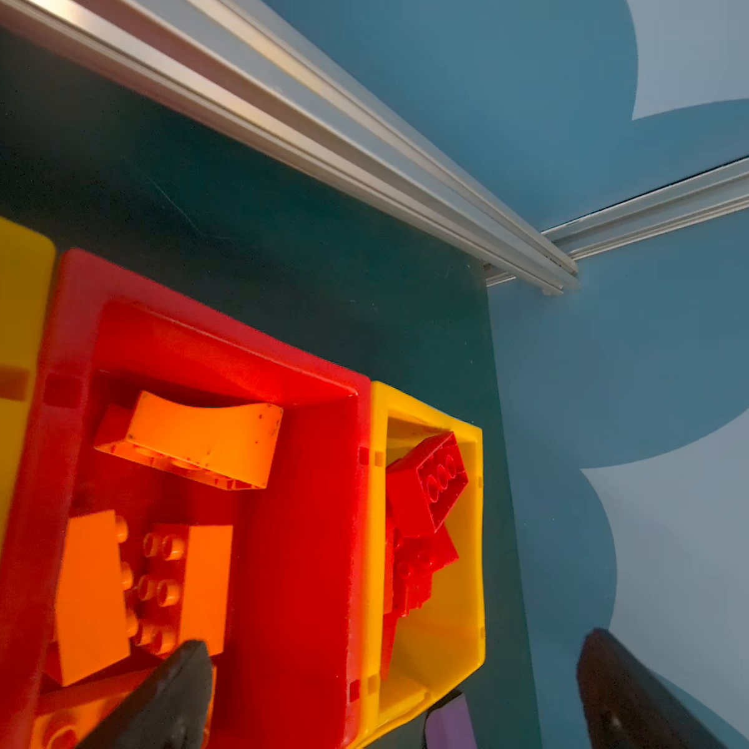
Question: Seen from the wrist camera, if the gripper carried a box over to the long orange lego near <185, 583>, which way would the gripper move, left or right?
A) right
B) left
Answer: B) left

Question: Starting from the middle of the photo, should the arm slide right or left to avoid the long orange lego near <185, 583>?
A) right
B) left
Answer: A) right

